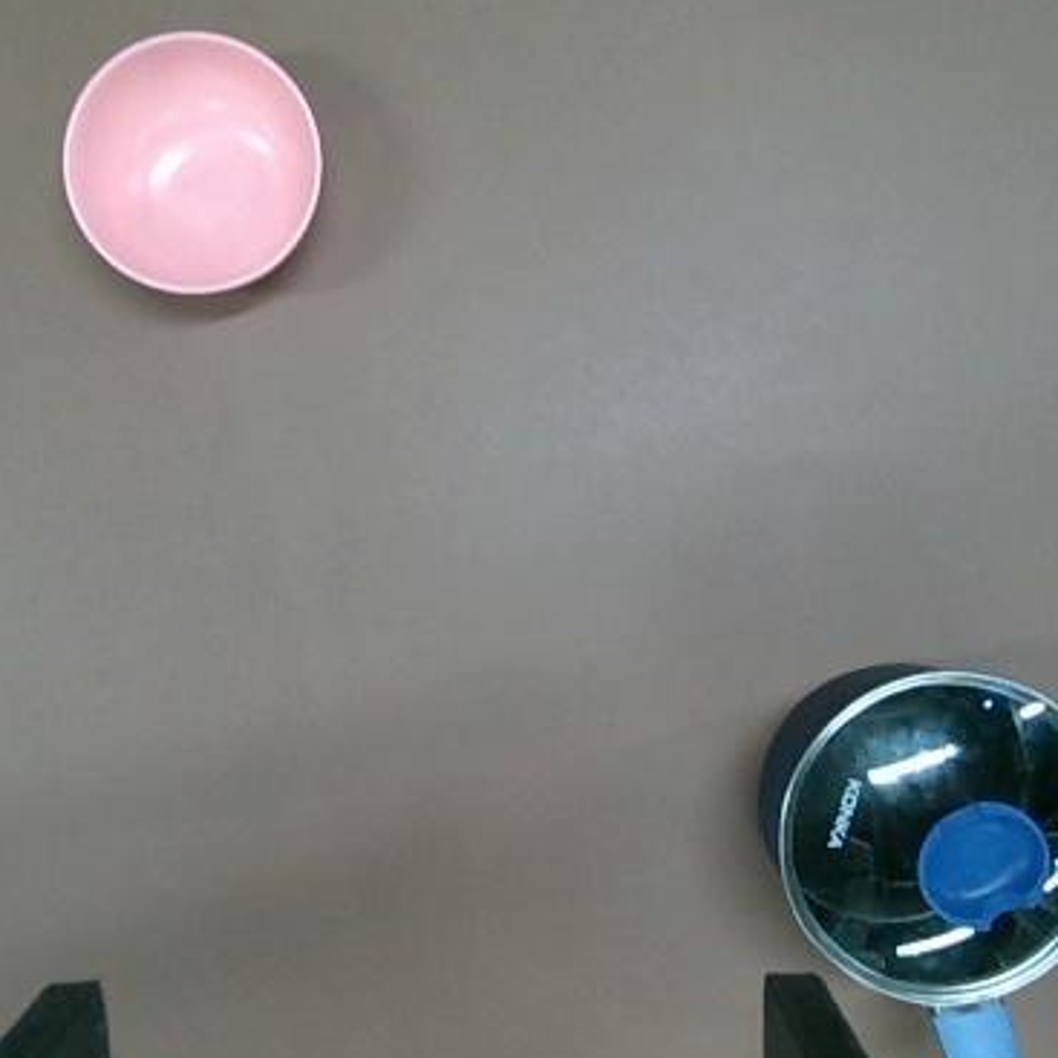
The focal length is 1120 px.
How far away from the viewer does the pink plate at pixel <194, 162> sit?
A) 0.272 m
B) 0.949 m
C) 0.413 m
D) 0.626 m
D

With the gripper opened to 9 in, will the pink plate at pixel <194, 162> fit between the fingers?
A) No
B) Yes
B

